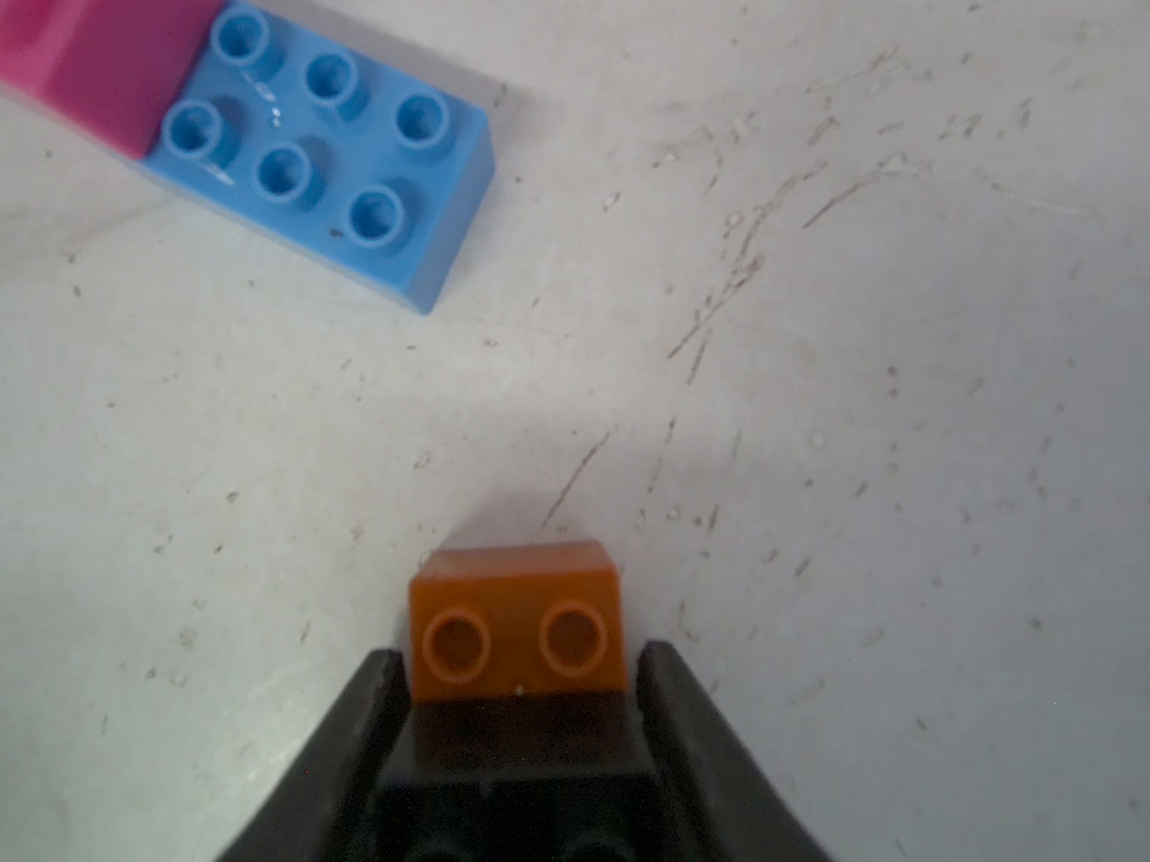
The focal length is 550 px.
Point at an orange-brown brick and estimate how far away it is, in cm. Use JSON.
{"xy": [513, 615], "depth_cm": 8.2}
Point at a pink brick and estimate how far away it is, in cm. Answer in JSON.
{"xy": [78, 13], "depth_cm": 7.1}
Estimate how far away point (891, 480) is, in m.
0.100
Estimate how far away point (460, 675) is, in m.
0.081
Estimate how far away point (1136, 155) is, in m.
0.105
